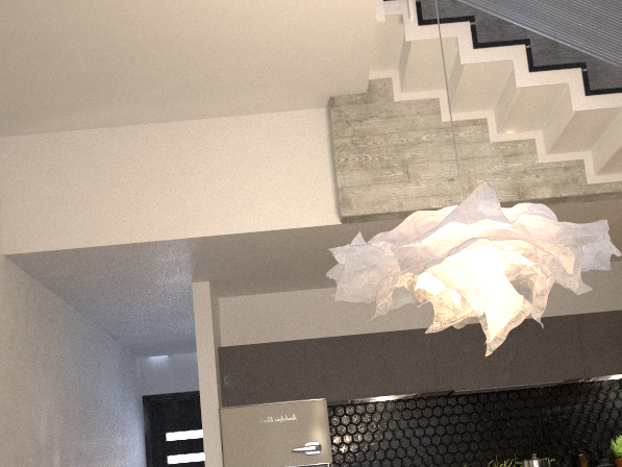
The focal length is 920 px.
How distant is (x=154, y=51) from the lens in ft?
17.7

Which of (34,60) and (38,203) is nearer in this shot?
(34,60)

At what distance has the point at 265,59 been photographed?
18.5 ft

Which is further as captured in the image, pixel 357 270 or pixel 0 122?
pixel 0 122

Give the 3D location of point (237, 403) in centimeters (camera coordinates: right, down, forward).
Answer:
(-60, 137, 734)

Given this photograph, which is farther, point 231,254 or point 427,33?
point 231,254

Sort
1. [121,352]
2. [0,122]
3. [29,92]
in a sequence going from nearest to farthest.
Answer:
[29,92] < [0,122] < [121,352]

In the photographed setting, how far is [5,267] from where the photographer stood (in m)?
6.15

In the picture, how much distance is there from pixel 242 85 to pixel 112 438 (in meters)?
4.24

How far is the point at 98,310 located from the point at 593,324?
417 cm

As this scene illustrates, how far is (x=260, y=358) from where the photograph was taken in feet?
24.4

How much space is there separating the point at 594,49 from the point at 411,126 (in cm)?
130

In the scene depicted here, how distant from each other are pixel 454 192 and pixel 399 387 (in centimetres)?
202

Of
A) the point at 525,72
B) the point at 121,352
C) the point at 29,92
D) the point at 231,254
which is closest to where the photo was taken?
the point at 525,72

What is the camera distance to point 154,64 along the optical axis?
555 centimetres

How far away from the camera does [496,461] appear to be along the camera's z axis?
7.52m

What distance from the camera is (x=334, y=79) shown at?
5.98 m

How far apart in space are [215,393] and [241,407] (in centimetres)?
25

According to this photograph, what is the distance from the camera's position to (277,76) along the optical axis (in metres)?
5.86

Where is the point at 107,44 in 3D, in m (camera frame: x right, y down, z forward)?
(-1.13, -1.04, 5.28)

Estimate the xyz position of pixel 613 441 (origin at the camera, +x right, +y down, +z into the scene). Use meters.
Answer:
(2.52, 1.73, 7.55)

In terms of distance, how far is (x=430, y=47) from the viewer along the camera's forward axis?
5.60 meters

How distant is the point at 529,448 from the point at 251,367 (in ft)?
7.93
